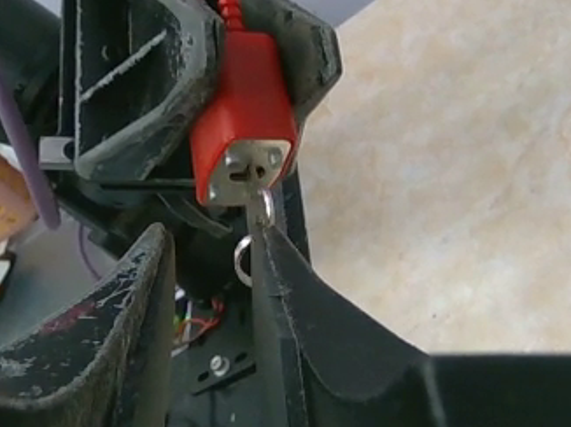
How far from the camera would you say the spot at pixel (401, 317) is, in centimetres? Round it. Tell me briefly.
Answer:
43cm, roughly.
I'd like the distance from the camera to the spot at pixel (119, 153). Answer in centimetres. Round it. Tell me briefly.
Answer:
Roughly 18cm from the viewpoint.
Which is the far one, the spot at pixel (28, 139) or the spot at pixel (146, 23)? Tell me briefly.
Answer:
That would be the spot at pixel (28, 139).
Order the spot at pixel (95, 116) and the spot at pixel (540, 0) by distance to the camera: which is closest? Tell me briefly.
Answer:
The spot at pixel (95, 116).
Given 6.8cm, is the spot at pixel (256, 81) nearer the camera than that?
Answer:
No
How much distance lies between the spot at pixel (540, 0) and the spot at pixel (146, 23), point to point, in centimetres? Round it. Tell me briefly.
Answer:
Close to 40cm.
